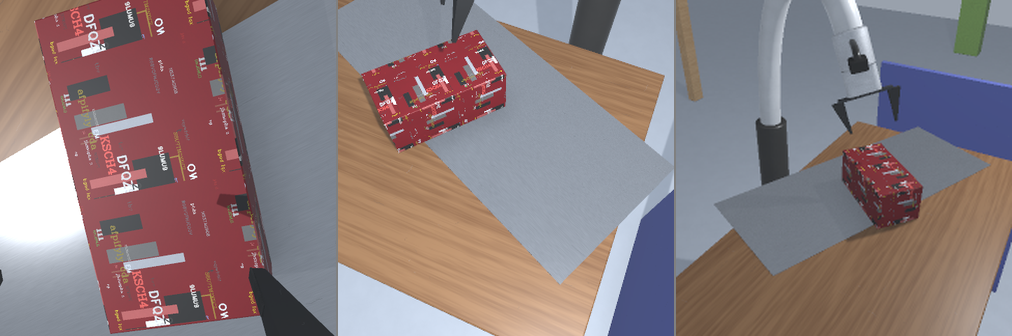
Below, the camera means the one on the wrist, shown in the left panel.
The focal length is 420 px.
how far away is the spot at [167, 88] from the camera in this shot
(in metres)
0.231 metres

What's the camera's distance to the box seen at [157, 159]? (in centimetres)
23.7 centimetres

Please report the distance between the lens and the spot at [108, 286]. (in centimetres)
25.2 centimetres

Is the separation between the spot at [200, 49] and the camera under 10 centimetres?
No

